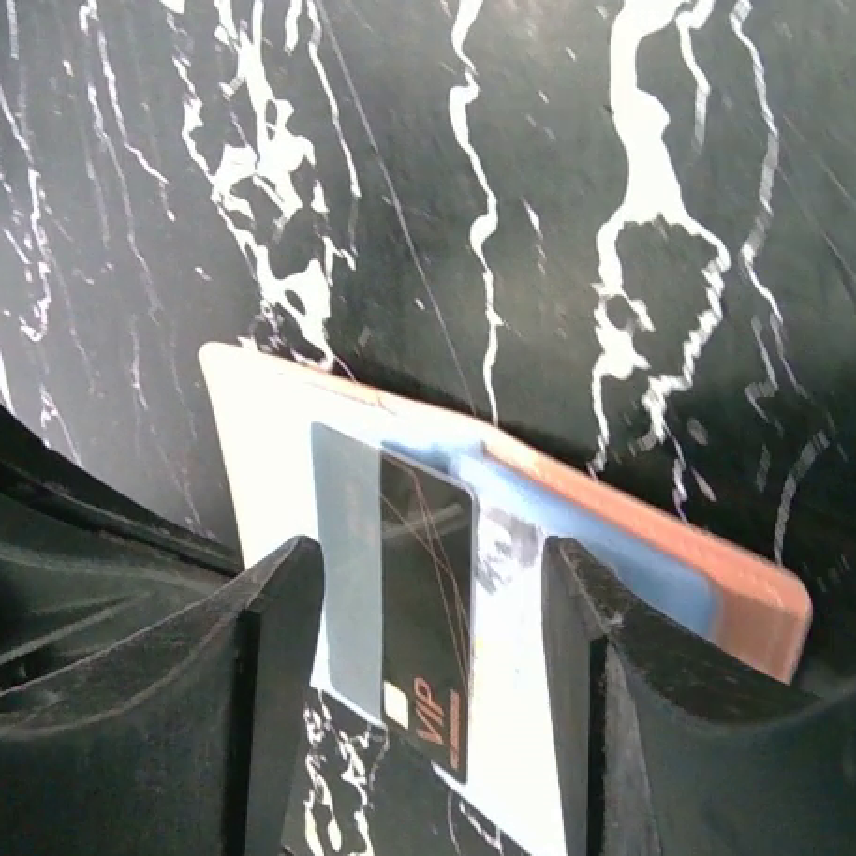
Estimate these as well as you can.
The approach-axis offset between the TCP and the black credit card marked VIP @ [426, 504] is 2.3 cm.
